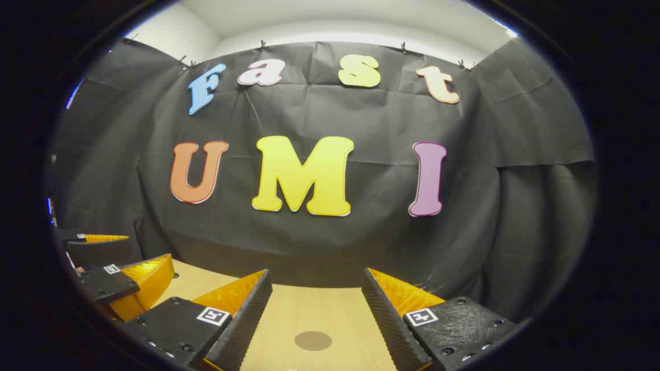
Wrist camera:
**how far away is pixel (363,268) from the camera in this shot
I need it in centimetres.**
Roughly 61.2 cm

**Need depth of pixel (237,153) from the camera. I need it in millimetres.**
Roughly 637 mm

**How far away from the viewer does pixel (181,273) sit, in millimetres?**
Roughly 466 mm

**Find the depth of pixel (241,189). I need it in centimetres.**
Roughly 62.3 cm

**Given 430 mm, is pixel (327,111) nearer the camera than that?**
No

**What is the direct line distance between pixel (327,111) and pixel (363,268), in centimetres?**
Roughly 68.9 cm

